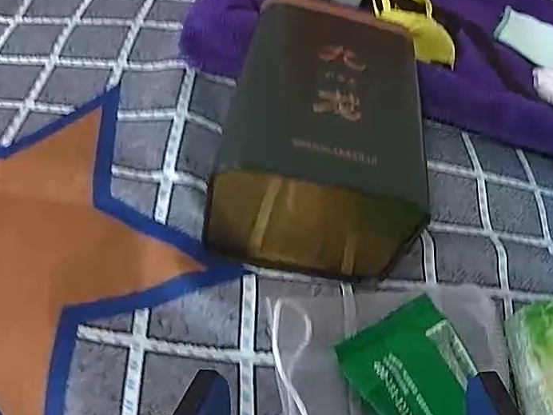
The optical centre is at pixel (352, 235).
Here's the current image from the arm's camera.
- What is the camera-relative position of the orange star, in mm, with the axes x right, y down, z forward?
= (-141, -5, 172)
